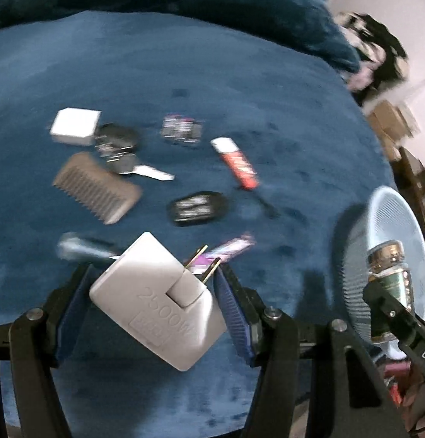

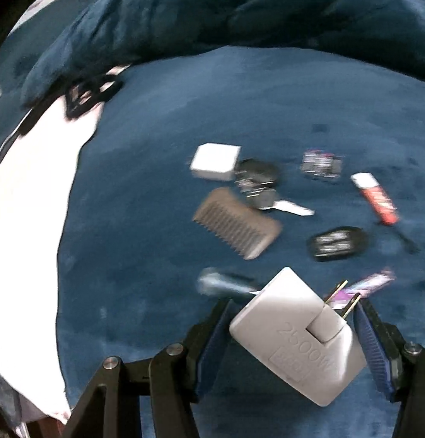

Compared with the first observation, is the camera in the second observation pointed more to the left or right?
left
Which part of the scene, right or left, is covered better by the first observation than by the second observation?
right
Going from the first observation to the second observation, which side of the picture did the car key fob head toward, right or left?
right
